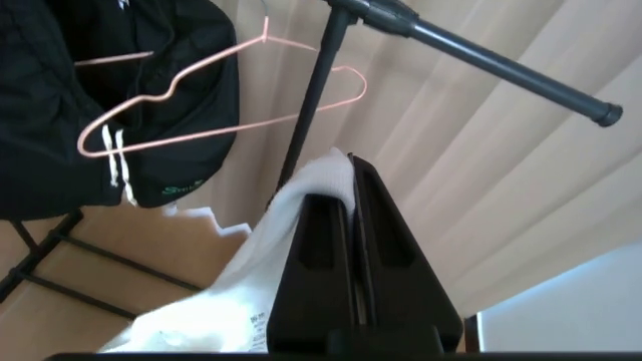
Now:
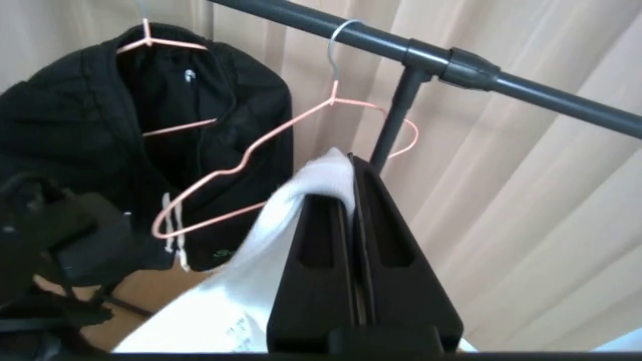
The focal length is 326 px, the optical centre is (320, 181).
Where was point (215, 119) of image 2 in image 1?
[152, 52]
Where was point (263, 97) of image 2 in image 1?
[206, 33]
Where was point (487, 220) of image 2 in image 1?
[433, 174]
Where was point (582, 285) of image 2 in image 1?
[512, 237]
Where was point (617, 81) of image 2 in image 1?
[559, 45]
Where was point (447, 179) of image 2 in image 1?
[399, 133]
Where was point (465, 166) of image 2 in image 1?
[417, 121]
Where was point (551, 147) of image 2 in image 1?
[495, 107]
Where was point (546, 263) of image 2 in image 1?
[483, 217]
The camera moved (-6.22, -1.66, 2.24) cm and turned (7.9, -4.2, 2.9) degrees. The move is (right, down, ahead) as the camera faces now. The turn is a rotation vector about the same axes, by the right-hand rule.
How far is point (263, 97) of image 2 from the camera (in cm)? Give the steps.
Same point in image 1: (206, 33)
Lens distortion: small
Without the rotation = (206, 33) rotated by (-7.9, 4.2, -2.9) degrees = (231, 92)
Parallax in x = 231 − 263 = -32 px
Pixels from centre = 231 − 320 = -89 px
Depth = (focal length × move right − pixels from centre × move ahead) / parallax = (326 × (-6.22) − (-89) × 2.24) / (-32) = (-2027.72 − (-199.36)) / (-32) = -1828.36 / (-32) = 57.1 cm
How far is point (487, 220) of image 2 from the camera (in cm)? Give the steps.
Same point in image 1: (433, 174)
Lens distortion: small
Without the rotation = (433, 174) rotated by (-7.9, 4.2, -2.9) degrees = (462, 213)
Parallax in x = 462 − 487 = -25 px
Pixels from centre = 462 − 320 = 142 px
Depth = (focal length × move right − pixels from centre × move ahead) / parallax = (326 × (-6.22) − 142 × 2.24) / (-25) = (-2027.72 − 318.08) / (-25) = -2345.8 / (-25) = 93.8 cm
